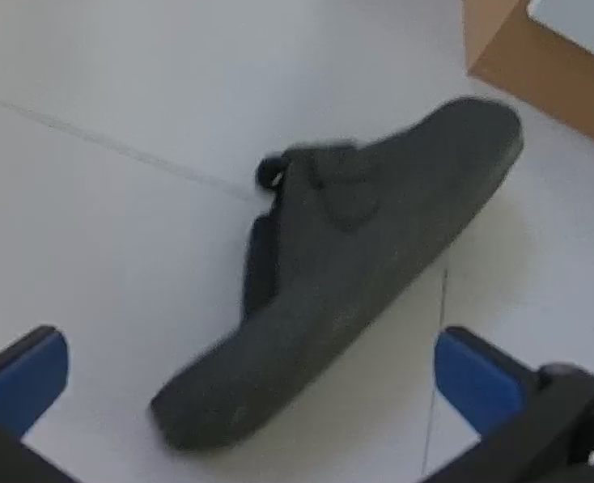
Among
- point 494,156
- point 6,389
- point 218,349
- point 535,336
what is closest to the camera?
point 6,389

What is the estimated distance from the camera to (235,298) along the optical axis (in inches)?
13.46

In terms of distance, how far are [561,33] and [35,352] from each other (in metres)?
0.476

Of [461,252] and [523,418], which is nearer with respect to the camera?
[523,418]

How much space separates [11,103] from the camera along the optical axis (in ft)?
1.153

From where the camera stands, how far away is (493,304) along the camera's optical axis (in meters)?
0.402

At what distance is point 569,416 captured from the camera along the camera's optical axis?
8.1 centimetres

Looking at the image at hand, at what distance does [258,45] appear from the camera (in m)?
0.452

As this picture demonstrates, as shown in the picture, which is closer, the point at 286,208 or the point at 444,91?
the point at 286,208

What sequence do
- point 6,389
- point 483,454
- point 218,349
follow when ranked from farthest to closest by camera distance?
1. point 218,349
2. point 6,389
3. point 483,454

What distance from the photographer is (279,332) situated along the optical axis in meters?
0.238

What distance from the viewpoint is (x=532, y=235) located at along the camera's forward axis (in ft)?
1.469

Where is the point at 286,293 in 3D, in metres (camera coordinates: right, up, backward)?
(-0.004, -0.021, -0.246)

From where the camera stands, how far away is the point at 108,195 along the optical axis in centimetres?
34.5

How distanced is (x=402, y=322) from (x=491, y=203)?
141mm

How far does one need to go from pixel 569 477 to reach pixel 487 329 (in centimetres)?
33.7

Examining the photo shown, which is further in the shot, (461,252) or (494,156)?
(461,252)

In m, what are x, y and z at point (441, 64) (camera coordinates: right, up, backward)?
(0.134, 0.159, -0.519)

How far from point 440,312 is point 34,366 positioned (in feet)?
1.016

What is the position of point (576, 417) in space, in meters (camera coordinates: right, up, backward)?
(0.042, -0.027, -0.081)

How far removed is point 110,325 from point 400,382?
17.1cm

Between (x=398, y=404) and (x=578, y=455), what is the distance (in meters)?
0.261

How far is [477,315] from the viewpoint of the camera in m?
0.393
